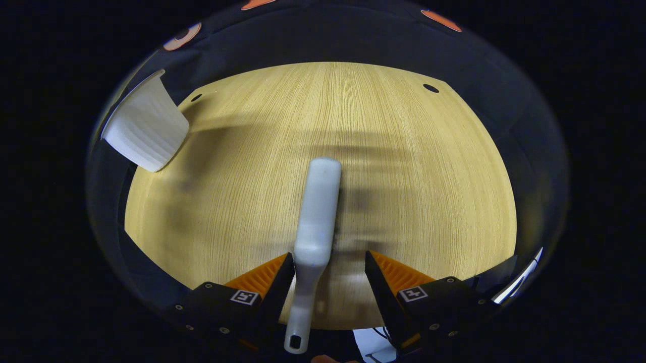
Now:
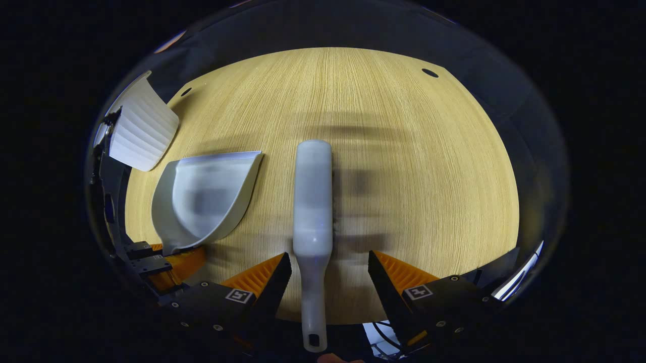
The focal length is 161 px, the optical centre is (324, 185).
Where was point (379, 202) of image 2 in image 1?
[378, 212]
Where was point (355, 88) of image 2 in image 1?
[359, 105]
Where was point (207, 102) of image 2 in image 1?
[217, 110]
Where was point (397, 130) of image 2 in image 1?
[397, 145]
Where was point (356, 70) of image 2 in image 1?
[360, 87]
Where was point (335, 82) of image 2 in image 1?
[341, 98]
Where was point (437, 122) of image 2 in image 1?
[435, 137]
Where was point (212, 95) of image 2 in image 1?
[222, 103]
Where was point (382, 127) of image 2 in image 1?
[383, 143]
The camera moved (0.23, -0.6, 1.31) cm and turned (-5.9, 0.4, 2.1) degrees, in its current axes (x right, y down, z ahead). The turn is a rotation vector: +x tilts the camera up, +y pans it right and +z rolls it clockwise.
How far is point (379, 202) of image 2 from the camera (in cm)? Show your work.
Match in image 1: (378, 212)
Lens distortion: small
With the camera's turn undone = (378, 212) rotated by (5.9, -0.4, -2.1) degrees = (377, 193)
Shift in y = 193 − 202 = -9 px, too small to triangulate
Estimated depth ≈ 17.0 cm
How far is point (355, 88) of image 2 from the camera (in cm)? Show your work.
Match in image 1: (359, 105)
Lens distortion: too large to triangulate
Estimated depth ≈ 23.0 cm
